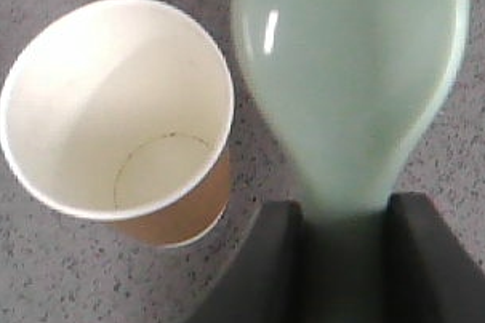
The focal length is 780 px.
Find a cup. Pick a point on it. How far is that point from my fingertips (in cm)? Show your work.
Where the fingertips would meet: pixel (340, 246), depth ~ 12.0 cm
Cup: pixel (117, 101), depth ~ 37.7 cm
Forward = object depth - fingertip depth = 37.7 - 12.0 = 25.7 cm
Right of the fingertips ~ -10.7 cm
Down from the fingertips ~ -0.6 cm
Distance = sqrt(forward**2 + right**2 + down**2) = sqrt(25.7**2 + (-10.7)**2 + (-0.6)**2) = 27.8 cm
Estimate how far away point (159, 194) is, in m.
0.414
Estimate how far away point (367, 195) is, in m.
0.116
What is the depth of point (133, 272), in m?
0.398
